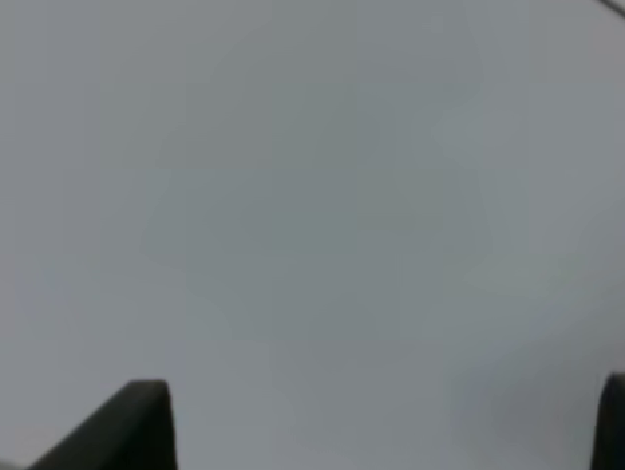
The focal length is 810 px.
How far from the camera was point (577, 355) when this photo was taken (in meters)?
0.433

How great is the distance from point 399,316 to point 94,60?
0.607 feet

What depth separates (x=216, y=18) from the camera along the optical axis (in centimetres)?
35.2

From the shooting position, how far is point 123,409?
110 mm

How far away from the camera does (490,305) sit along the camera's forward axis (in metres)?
0.414

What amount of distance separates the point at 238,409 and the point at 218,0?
191mm

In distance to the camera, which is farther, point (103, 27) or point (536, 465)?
point (536, 465)

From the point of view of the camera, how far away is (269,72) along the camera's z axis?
1.190 ft

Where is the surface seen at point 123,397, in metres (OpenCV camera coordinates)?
(-0.026, 0.022, 0.115)

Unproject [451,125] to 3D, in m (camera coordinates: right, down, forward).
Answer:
(0.067, -0.053, 0.386)

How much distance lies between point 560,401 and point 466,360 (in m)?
0.063

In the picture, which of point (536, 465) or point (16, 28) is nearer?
point (16, 28)

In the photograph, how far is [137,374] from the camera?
38.5cm

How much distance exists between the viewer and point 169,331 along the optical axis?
38.3 cm

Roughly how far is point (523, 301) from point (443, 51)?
13.7 centimetres

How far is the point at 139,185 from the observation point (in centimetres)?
36.4

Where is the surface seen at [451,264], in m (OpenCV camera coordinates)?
(0.070, 0.015, 0.404)

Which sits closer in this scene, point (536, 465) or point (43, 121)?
point (43, 121)

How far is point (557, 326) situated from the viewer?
42.6 centimetres

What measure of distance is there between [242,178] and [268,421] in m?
0.123

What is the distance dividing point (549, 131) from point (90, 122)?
216 millimetres
